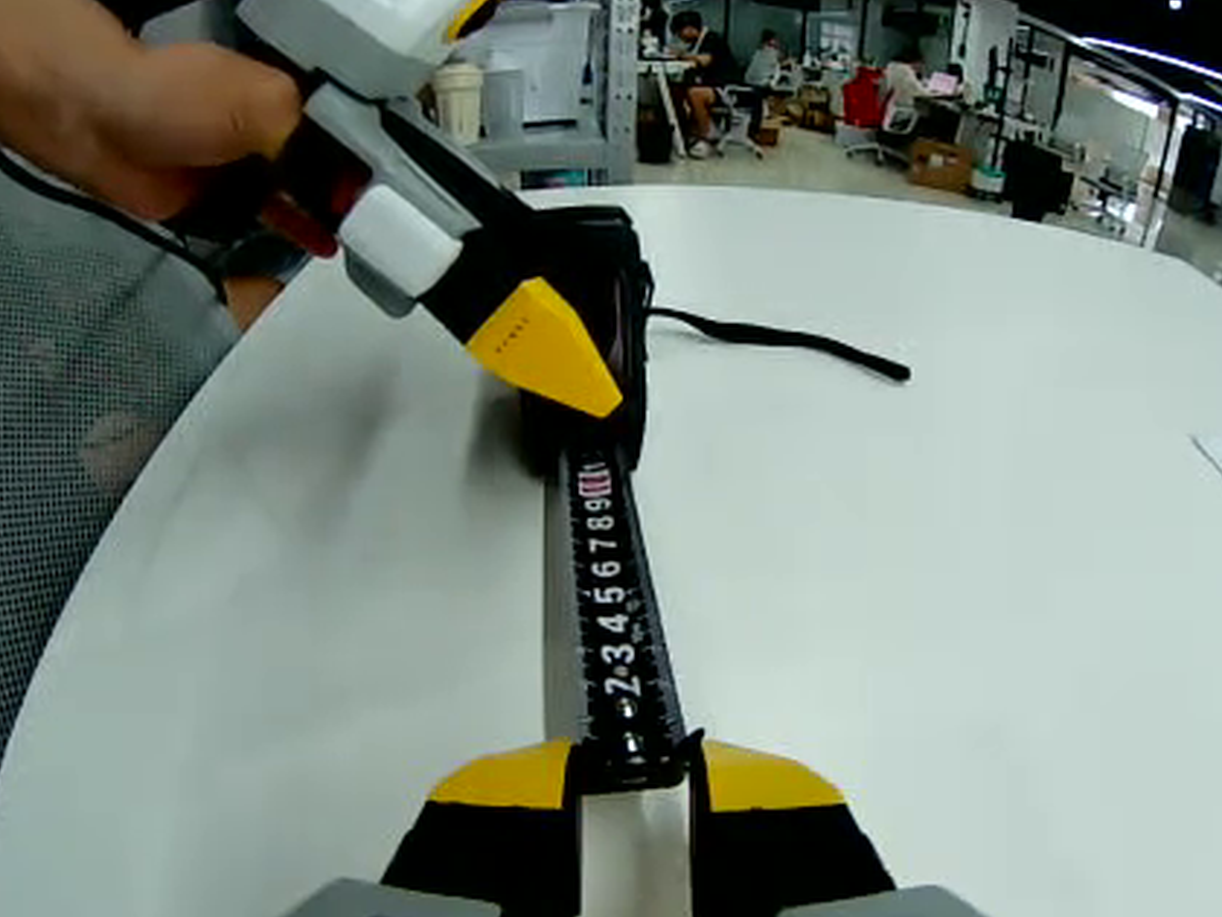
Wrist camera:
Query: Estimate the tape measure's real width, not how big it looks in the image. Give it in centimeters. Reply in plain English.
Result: The tape measure is roughly 2.1 cm across.
